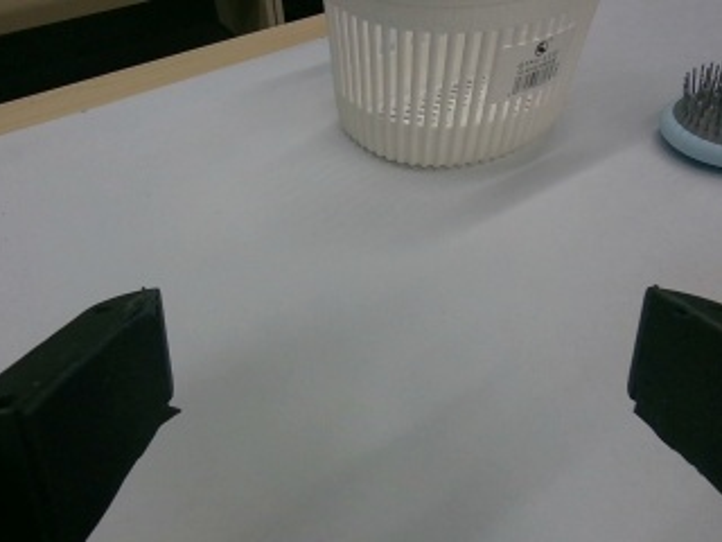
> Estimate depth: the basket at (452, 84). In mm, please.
247 mm
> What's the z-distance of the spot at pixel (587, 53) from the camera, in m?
0.390 m
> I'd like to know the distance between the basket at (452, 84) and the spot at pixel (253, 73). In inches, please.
7.8 in
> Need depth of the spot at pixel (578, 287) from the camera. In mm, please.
232 mm
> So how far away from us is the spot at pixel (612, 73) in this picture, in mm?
369 mm
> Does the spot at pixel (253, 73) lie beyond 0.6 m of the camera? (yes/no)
no
